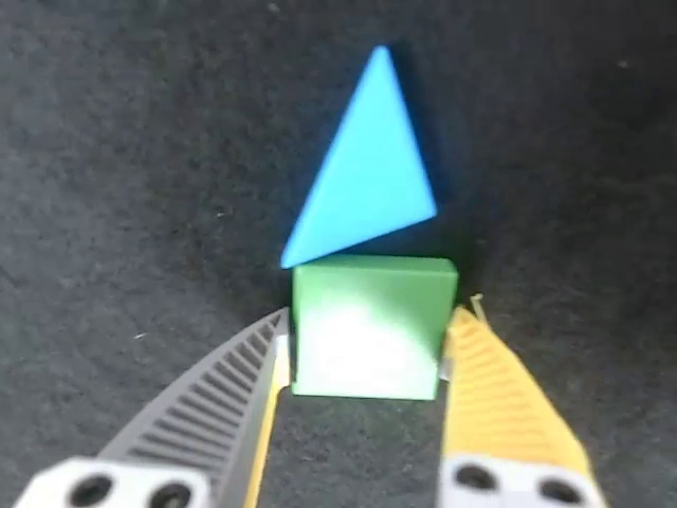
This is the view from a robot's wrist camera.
Guess how far the green square seen at x=370, y=307 is from the lens. Use cm.
Looks like 11.1 centimetres.

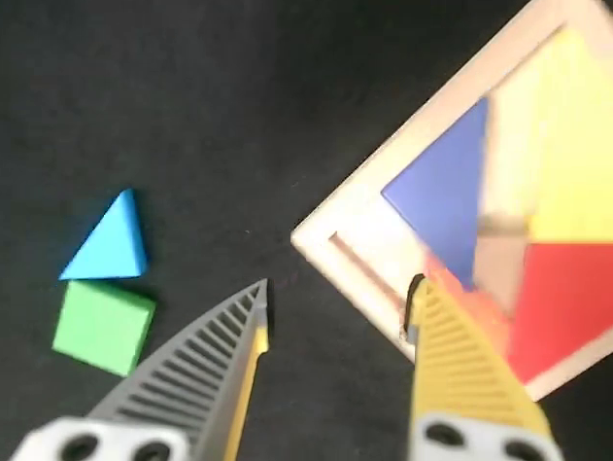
Guess how far the dark blue triangle seen at x=447, y=192 is from the lens. Use cm.
Looks like 15.5 centimetres.

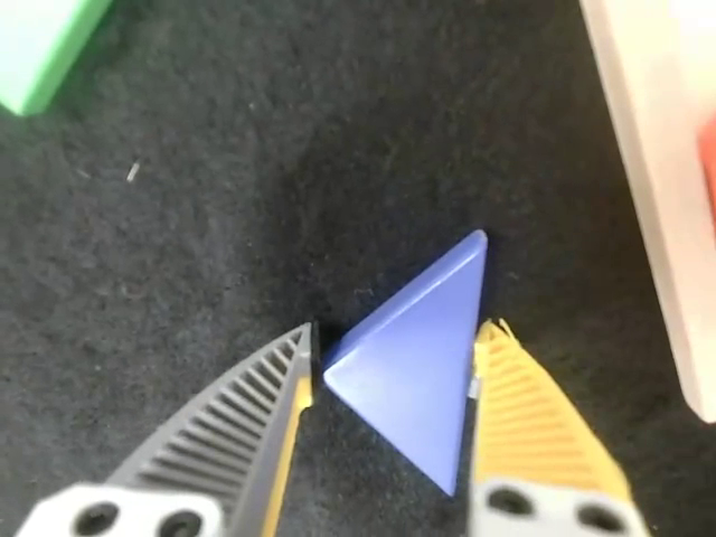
Guess how far the blue triangle seen at x=416, y=358 is from the lens. Use cm.
Looks like 11.4 centimetres.

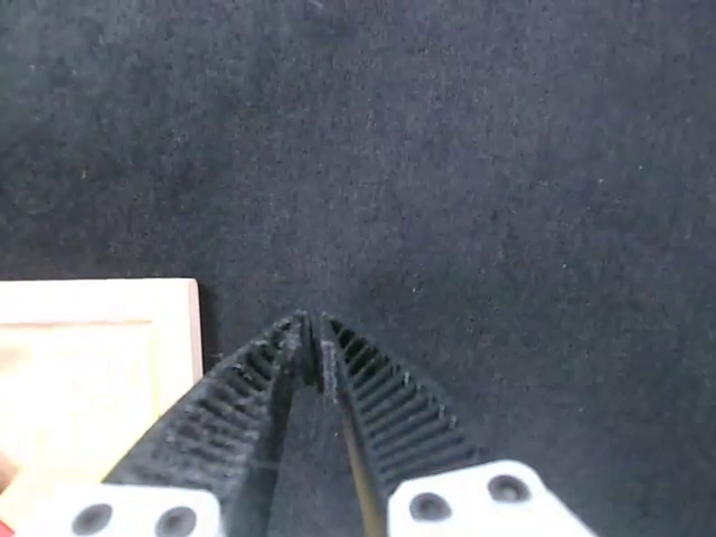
Guess how far the black cloth seen at x=448, y=133 is from the lens. Use cm.
Looks like 14.1 centimetres.

